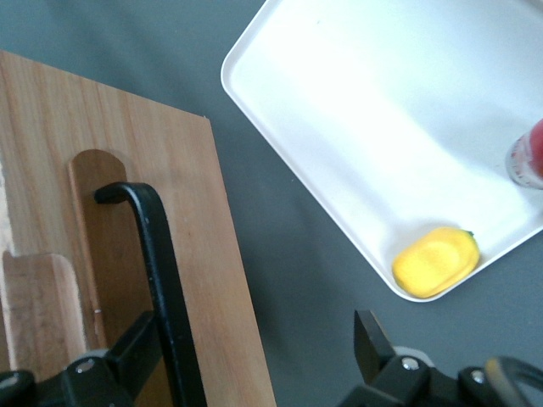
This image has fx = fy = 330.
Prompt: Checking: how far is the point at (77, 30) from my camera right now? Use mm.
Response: 598 mm.

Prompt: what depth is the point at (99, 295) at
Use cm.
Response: 15 cm.

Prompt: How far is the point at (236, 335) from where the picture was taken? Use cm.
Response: 23 cm.

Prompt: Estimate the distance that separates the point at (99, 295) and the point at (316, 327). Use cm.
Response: 31 cm.

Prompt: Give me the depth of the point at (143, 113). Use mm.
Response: 222 mm.

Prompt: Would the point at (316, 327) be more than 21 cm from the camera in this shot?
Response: Yes.

